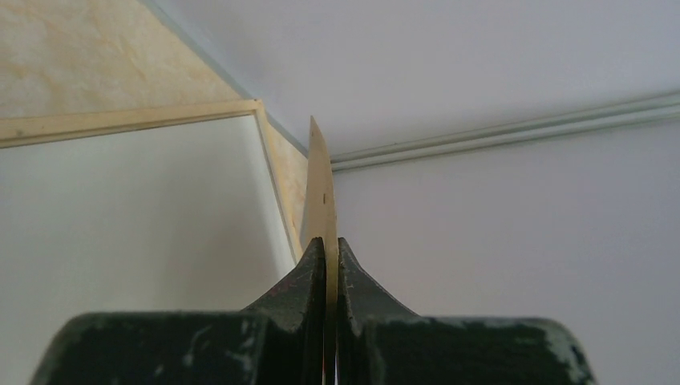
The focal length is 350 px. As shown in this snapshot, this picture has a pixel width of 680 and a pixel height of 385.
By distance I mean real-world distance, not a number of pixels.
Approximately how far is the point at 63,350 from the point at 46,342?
1.170 feet

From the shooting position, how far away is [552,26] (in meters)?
0.420

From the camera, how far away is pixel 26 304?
0.279m

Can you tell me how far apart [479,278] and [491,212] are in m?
0.111

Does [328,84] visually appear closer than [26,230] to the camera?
No

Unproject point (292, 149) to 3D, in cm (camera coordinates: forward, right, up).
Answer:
(65.9, -9.1, 8.6)

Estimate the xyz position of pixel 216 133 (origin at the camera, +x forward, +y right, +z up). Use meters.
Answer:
(0.489, -0.174, 0.087)

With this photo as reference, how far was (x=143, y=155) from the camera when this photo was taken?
15.14 inches

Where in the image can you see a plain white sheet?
(145, 233)

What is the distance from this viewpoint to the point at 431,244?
59.5 cm

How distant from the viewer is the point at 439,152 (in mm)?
651

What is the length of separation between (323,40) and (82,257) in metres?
0.374

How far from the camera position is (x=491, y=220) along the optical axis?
56.6 cm

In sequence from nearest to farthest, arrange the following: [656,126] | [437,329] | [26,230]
[437,329], [26,230], [656,126]

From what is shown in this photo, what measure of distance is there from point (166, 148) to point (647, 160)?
0.666 m

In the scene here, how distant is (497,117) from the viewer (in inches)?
23.03

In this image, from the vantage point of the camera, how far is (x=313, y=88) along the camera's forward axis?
55.4cm

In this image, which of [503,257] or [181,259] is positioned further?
[503,257]
